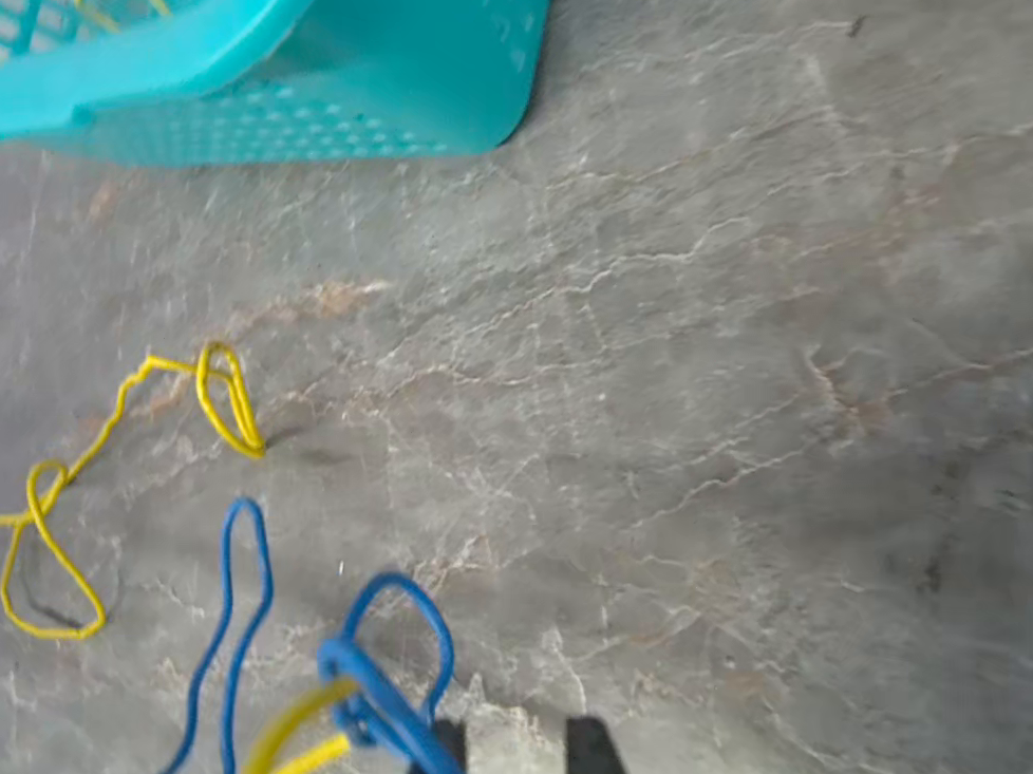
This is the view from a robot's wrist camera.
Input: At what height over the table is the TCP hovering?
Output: 0.074 m
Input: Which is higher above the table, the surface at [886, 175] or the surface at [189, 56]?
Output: The surface at [189, 56]
